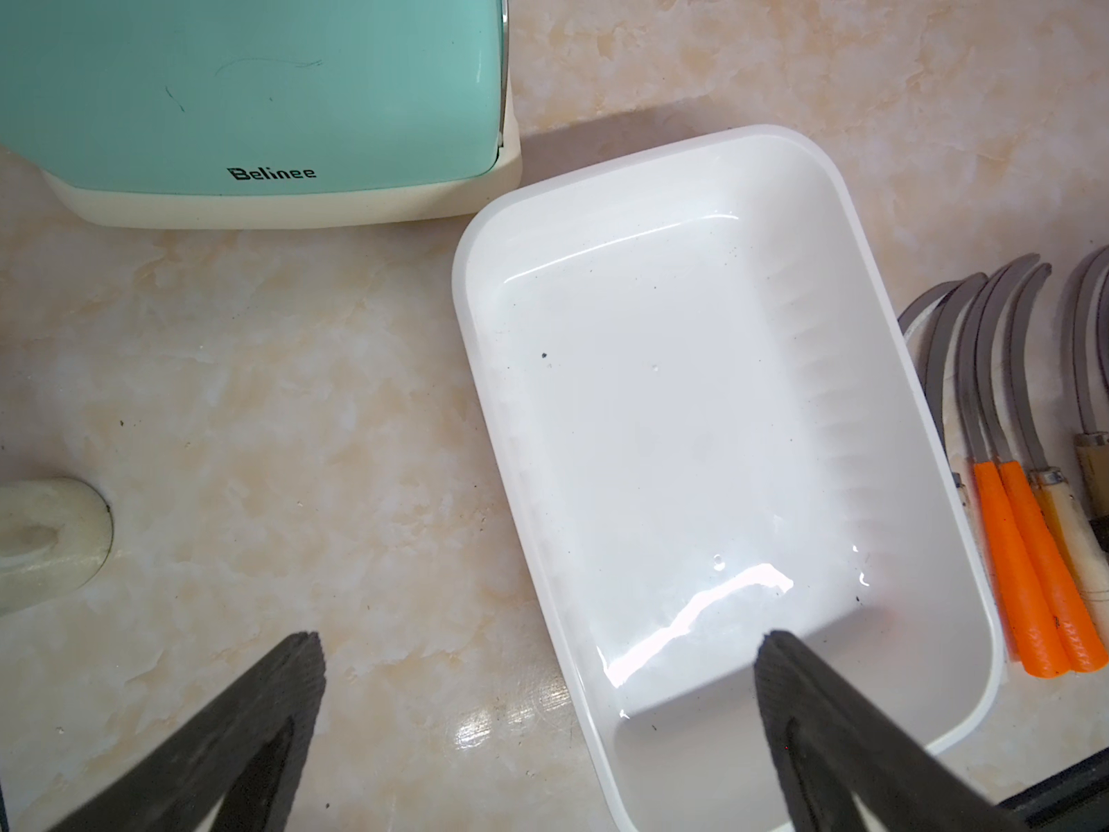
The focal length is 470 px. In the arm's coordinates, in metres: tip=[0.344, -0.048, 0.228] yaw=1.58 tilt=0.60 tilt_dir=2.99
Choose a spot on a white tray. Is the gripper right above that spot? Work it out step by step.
White tray: pixel (720, 457)
Going straight down, the gripper lands at: (498, 523)
Gap right in the image ≈ 0.155 m
Gap up in the image ≈ 0.040 m
Image right, in the arm's axes = (cos(yaw), sin(yaw)) = (cos(1.58), sin(1.58)) = (-0.009, 1.000)
Image up, in the arm's axes = (-sin(yaw), cos(yaw)) = (-1.000, -0.009)
Move = gap right × image right + gap up × image up = 0.155 × (-0.009, 1.000) + 0.040 × (-1.000, -0.009) = (-0.041, 0.155) m
Goal = tip + move = (0.344, -0.048) + (-0.041, 0.155) = (0.303, 0.107) m
Distance to move = √((-0.041)² + 0.155²) = 0.160 m
Lined up (within 0.02 m)? 0.160 ≥ 0.02, so no
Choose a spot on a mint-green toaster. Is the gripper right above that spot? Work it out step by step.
Mint-green toaster: pixel (189, 114)
Going straight down, the gripper lands at: (498, 523)
Gap right in the image ≈ -0.141 m
Gap up in the image ≈ 0.180 m
Image right, in the arm's axes = (cos(yaw), sin(yaw)) = (cos(1.58), sin(1.58)) = (-0.009, 1.000)
Image up, in the arm's axes = (-sin(yaw), cos(yaw)) = (-1.000, -0.009)
Move = gap right × image right + gap up × image up = -0.141 × (-0.009, 1.000) + 0.180 × (-1.000, -0.009) = (-0.179, -0.143) m
Goal = tip + move = (0.344, -0.048) + (-0.179, -0.143) = (0.165, -0.191) m
Distance to move = √((-0.179)² + (-0.143)²) = 0.229 m
Lined up (within 0.02 m)? 0.229 ≥ 0.02, so no
